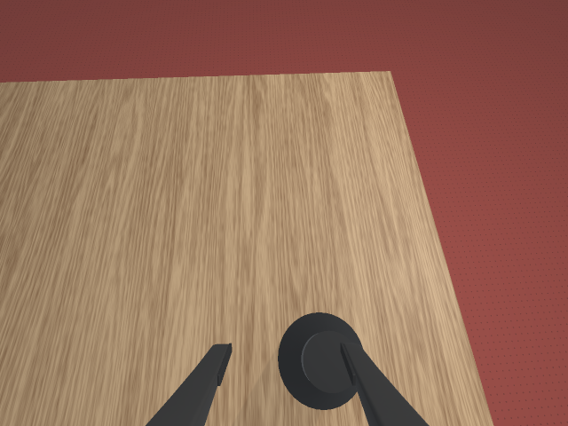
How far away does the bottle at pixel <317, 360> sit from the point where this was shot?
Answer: around 0.158 metres
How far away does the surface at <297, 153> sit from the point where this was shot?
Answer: around 0.365 metres
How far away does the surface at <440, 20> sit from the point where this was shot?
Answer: around 1.969 metres
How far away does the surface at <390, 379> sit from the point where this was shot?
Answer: around 0.265 metres
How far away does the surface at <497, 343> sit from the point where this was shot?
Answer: around 1.150 metres
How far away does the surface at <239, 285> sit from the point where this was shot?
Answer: around 0.298 metres
